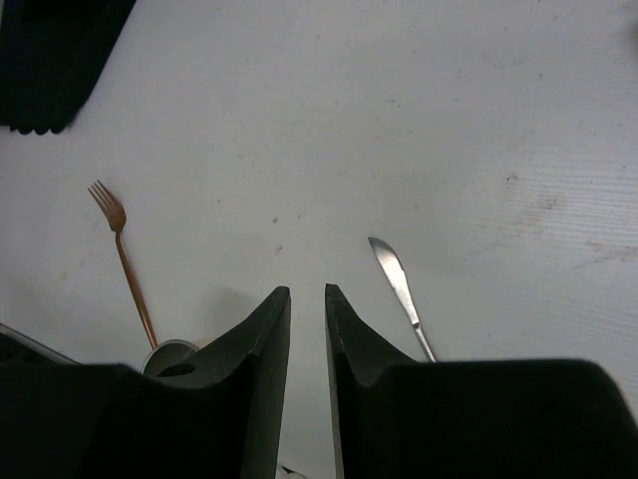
If the right half of the photo were blacked out, could you still see the copper fork at (107, 202)?
Yes.
Which way would a fan aimed from the utensil at (389, 259) at the copper fork at (107, 202) push the air, right or left as seen by the camera?
Left.
